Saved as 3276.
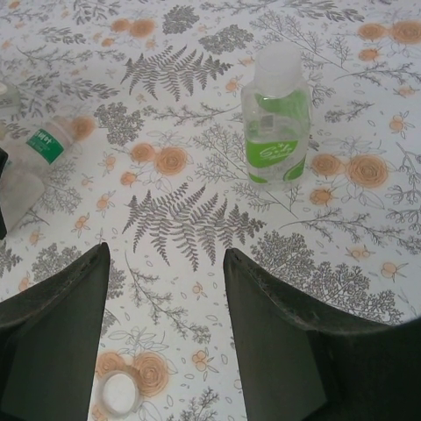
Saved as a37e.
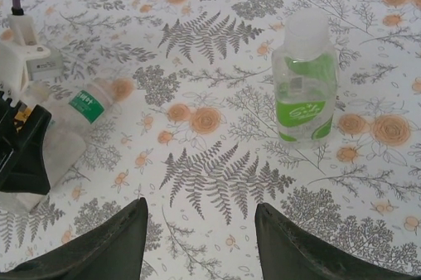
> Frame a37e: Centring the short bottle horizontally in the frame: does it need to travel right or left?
left
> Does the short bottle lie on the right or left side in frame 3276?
right
